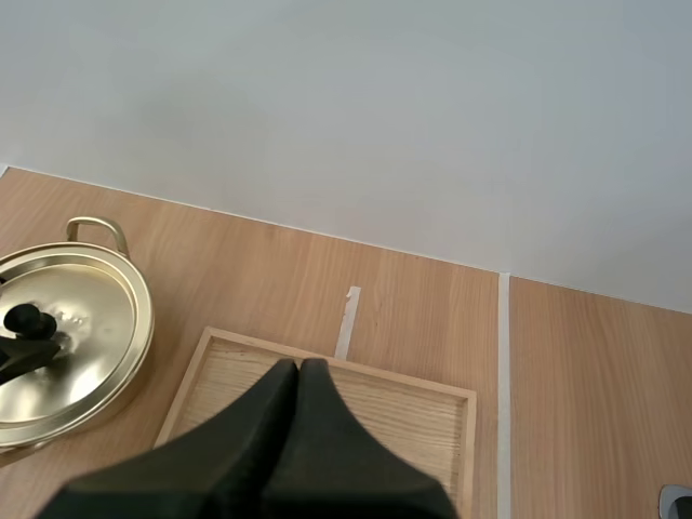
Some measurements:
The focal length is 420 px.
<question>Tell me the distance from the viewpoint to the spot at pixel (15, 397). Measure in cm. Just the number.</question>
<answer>30.5</answer>
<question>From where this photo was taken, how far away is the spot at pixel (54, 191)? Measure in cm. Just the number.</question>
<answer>49.4</answer>
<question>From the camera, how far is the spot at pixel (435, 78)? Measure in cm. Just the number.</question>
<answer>30.3</answer>
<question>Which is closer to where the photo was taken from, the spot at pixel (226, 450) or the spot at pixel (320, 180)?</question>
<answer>spot at pixel (226, 450)</answer>
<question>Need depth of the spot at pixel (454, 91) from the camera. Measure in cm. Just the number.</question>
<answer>30.9</answer>
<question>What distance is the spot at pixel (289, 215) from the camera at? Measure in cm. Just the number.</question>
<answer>47.8</answer>
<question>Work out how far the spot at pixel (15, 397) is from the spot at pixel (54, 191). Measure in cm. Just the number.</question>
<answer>28.4</answer>
